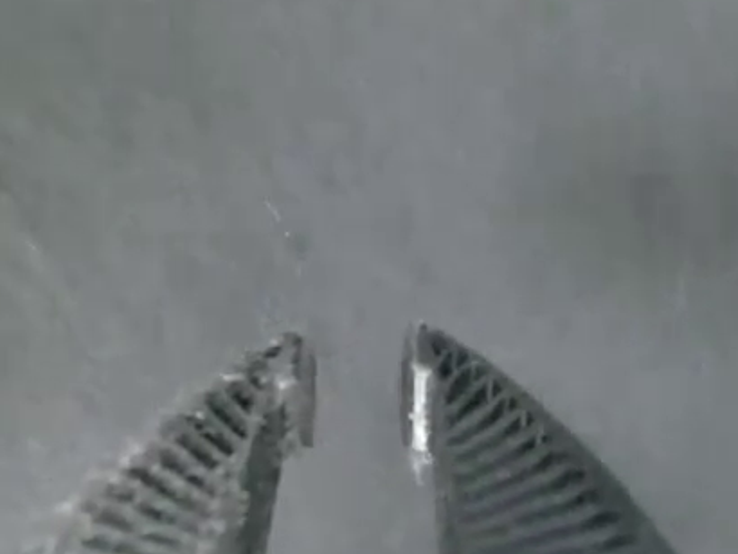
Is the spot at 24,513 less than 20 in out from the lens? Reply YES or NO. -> YES.
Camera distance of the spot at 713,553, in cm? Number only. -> 22.0
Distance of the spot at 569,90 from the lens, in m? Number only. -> 0.176
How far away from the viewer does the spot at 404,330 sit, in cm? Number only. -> 19.5
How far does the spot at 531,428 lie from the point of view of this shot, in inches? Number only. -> 4.2
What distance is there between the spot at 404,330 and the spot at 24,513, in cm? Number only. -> 10.8
